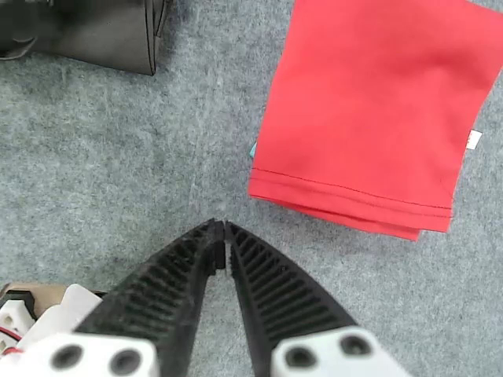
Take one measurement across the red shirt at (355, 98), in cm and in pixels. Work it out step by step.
Real size ≈ 14.4 cm
Edge pixels: (274, 75), (470, 131)
Size in the image = √((470 - 274)² + (131 - 75)²) = 204 px
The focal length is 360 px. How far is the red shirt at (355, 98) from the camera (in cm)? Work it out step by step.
Depth = focal length × real size / size in the image = 360 × 14.4 / 204 = 25.4 cm
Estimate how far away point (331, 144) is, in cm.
24.5
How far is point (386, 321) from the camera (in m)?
0.355
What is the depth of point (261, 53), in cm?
28.7
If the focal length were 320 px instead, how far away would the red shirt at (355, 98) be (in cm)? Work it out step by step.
Depth = focal length × real size / size in the image = 320 × 14.4 / 204 = 22.6 cm
